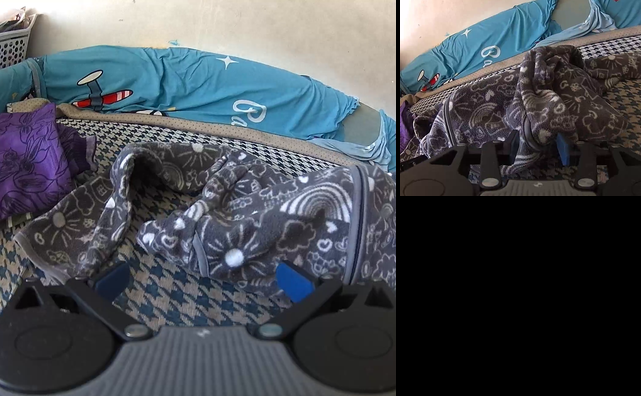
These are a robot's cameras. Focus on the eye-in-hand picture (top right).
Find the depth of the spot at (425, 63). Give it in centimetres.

roughly 64.8 centimetres

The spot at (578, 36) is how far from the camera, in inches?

roughly 17.9 inches

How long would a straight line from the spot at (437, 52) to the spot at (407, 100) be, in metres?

roughly 0.307 metres

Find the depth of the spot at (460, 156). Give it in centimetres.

roughly 7.6 centimetres

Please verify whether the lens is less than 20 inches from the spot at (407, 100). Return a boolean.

false

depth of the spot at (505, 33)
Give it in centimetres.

roughly 51.8 centimetres

